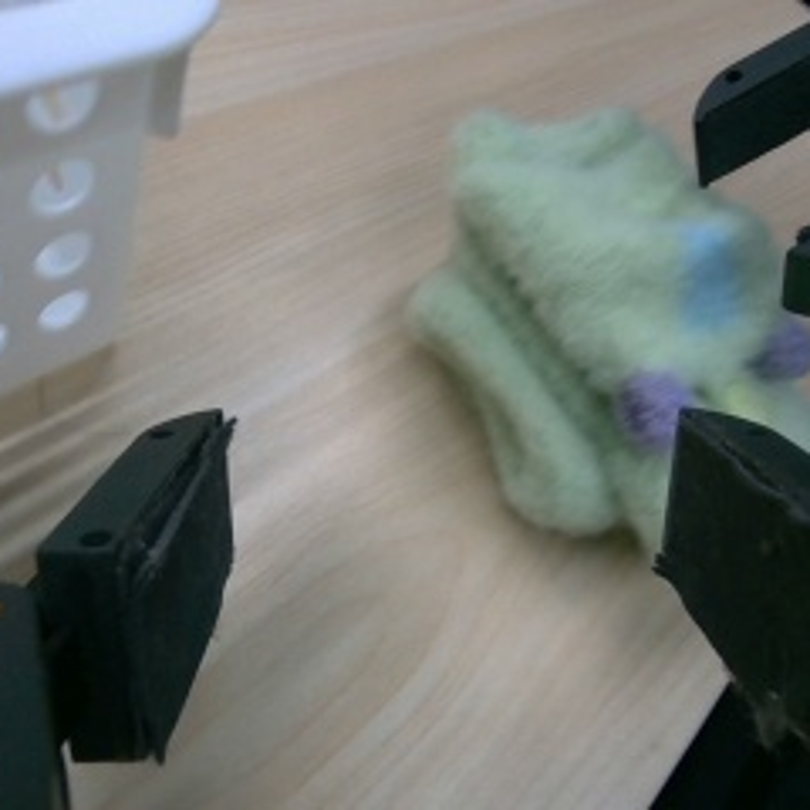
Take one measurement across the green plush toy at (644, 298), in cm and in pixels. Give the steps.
True span ≈ 6.9 cm
Edge pixels: (458, 375), (770, 247)
Apparent span = sqrt((770 - 458)^2 + (375 - 247)^2) = 337 px
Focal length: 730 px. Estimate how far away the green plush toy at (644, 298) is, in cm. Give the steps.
Distance = focal length * true span / apparent span = 730 * 6.9 / 337 = 14.9 cm
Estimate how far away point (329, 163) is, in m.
0.204
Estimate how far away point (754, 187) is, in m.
0.271
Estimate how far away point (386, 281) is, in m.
0.188
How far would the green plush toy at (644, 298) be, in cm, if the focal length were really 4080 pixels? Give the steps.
Distance = focal length * true span / apparent span = 4080 * 6.9 / 337 = 83.5 cm
